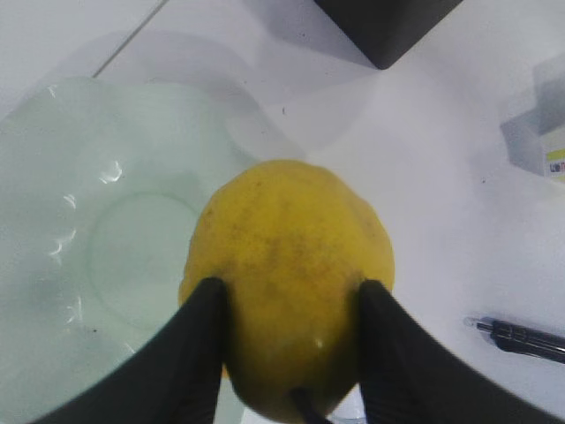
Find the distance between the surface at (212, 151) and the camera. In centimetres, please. about 24.6 cm
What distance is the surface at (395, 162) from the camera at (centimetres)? about 27.0 cm
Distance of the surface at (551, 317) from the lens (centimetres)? about 25.7 cm
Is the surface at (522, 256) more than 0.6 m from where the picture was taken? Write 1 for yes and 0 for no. 0
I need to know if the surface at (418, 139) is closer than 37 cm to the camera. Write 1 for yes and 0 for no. 1
